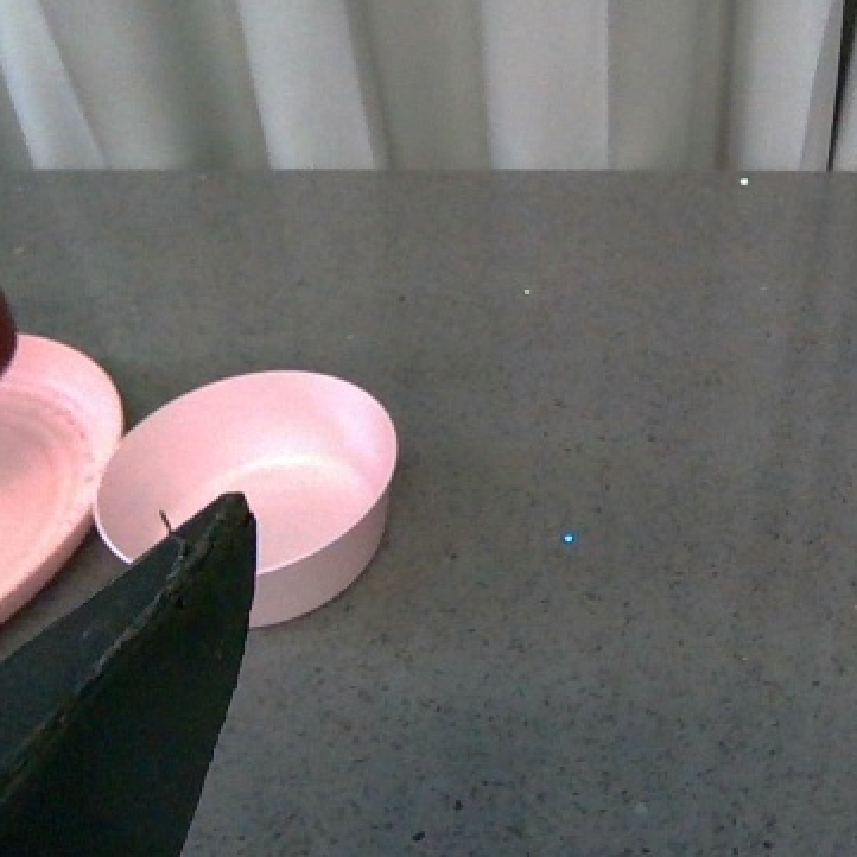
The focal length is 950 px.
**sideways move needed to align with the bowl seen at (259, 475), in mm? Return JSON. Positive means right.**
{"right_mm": -150}

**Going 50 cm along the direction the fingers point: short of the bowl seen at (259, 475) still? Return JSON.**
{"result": false}

